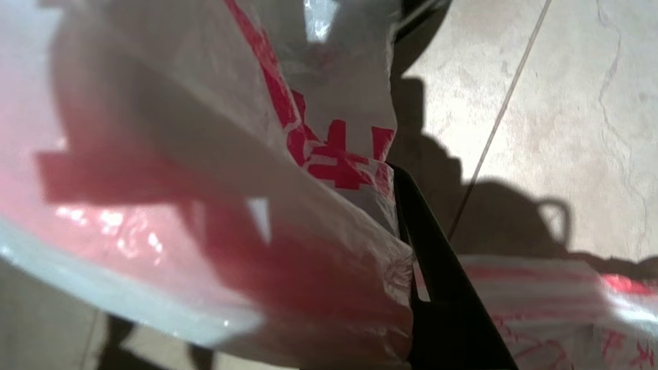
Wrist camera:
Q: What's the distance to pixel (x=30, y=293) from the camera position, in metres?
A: 0.463 m
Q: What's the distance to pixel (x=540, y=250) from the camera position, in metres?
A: 0.344 m
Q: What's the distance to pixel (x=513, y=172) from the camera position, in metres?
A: 0.342 m
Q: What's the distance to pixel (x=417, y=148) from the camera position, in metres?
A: 0.358 m
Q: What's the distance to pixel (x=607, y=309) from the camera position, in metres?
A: 0.274 m
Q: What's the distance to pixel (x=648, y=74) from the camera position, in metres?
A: 0.312 m
